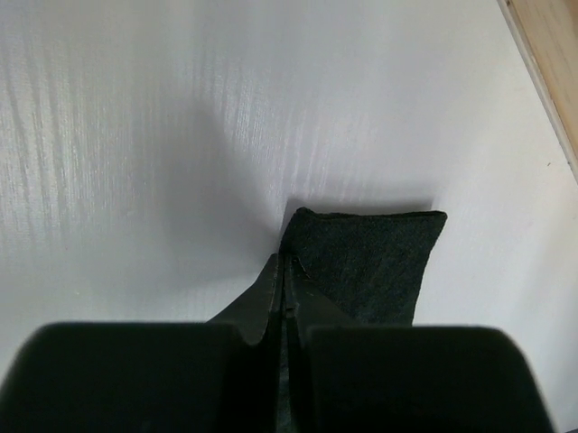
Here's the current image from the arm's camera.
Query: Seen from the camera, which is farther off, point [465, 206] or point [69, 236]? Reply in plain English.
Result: In terms of distance to the camera, between point [465, 206] and point [69, 236] the larger belongs to point [465, 206].
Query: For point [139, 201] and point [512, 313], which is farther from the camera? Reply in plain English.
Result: Of point [139, 201] and point [512, 313], the one with the larger depth is point [512, 313].
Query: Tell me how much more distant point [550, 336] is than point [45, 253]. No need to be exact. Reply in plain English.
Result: The extra depth of point [550, 336] over point [45, 253] is 15 centimeters.
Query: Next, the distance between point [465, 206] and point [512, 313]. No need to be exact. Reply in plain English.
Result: The real-world distance between point [465, 206] and point [512, 313] is approximately 11 centimeters.
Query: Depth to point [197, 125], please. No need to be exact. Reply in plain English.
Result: From the viewpoint of this photo, point [197, 125] is 12 centimeters away.
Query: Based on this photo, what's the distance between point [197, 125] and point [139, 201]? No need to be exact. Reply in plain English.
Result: The vector from point [197, 125] to point [139, 201] has a length of 3 centimeters.
